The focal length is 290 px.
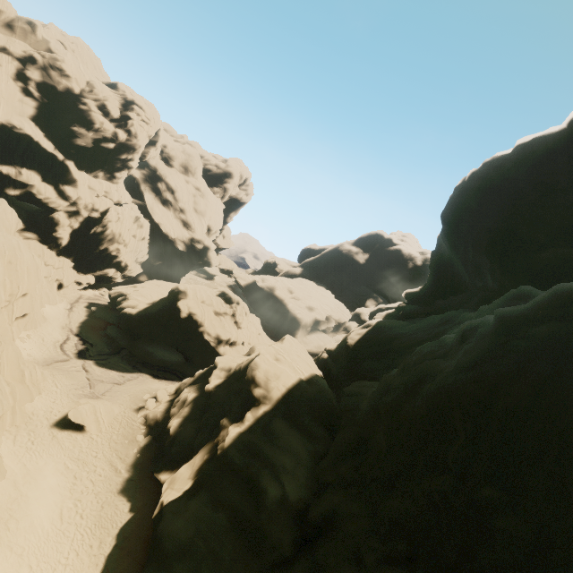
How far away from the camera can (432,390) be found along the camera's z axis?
523 inches

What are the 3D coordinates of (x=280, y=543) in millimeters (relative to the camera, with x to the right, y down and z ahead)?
(-340, 15035, 16734)

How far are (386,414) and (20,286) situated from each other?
1535 inches

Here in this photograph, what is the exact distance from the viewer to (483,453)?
37.3 ft

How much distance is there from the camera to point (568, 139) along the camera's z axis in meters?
28.1

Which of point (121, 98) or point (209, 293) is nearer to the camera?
point (209, 293)

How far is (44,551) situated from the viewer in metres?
16.2

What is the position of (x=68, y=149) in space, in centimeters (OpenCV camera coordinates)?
(-3655, -2304, 4803)

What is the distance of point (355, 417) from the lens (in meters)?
23.6

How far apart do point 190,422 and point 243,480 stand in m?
8.53

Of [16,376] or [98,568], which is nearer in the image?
[98,568]

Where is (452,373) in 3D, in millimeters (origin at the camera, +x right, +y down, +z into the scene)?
(7581, 3985, 13078)

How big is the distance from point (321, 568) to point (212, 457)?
397 inches

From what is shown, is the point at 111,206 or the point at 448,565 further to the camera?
the point at 111,206

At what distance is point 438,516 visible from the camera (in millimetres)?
12531

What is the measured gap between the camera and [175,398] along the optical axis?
3070 cm

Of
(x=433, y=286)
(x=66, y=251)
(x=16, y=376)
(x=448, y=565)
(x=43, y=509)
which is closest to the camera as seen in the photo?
(x=448, y=565)

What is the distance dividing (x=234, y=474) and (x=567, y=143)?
42.3m

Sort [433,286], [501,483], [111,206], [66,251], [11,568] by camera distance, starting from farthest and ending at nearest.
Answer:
[111,206], [66,251], [433,286], [11,568], [501,483]

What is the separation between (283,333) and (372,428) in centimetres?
5145

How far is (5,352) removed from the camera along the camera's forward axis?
985 inches

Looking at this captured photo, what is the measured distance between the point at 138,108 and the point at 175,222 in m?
26.4

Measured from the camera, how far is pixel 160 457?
2386 cm
